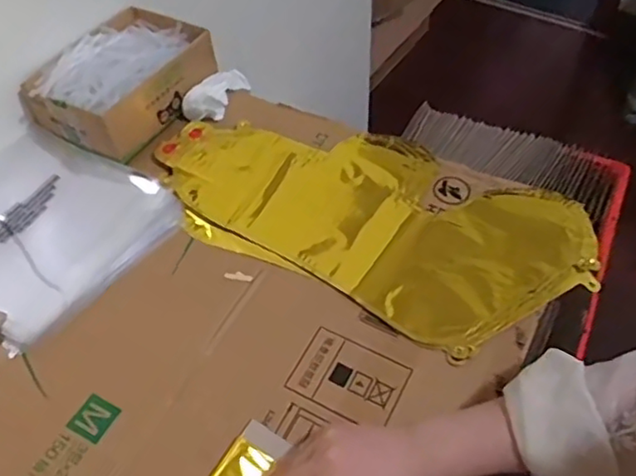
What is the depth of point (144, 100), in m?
0.678
